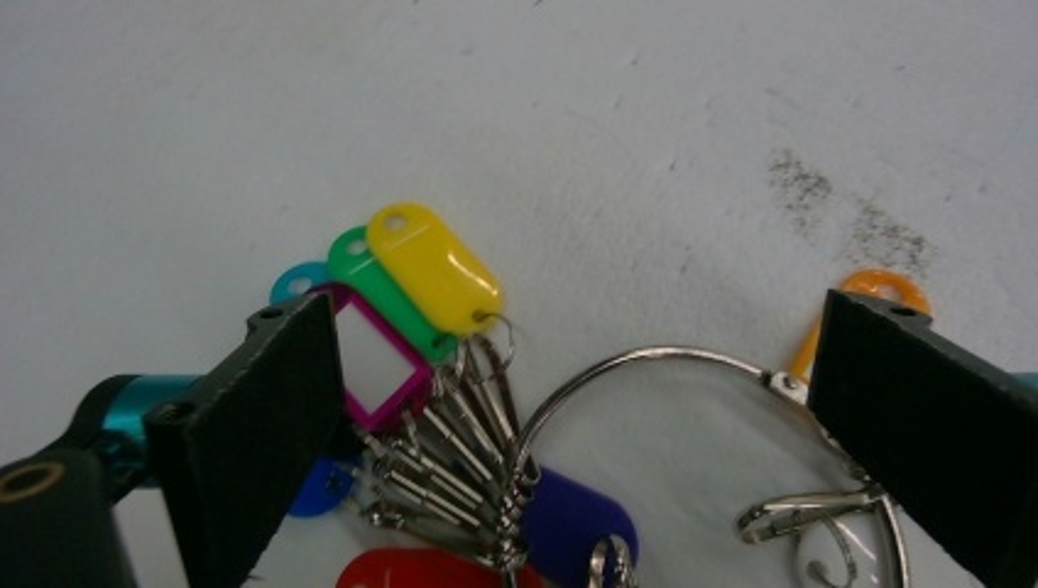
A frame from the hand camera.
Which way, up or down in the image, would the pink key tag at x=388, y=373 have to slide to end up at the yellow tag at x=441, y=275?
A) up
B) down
A
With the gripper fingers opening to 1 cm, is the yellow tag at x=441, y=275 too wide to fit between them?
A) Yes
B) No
A
